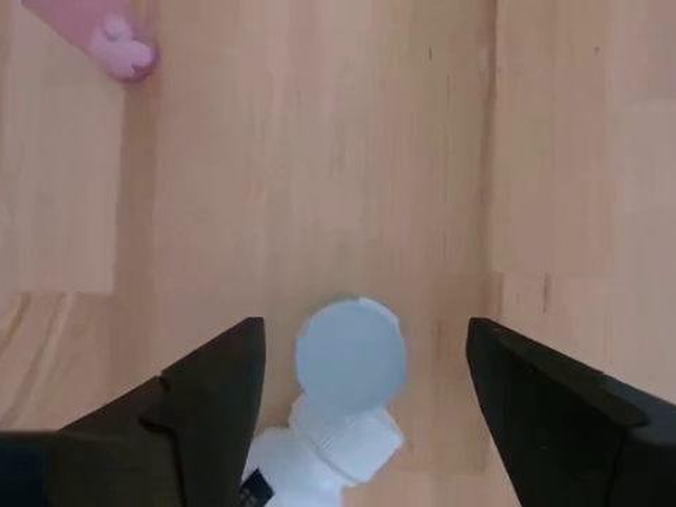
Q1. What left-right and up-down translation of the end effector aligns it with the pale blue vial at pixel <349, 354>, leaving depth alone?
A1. left by 0.005 m; down by 0.002 m

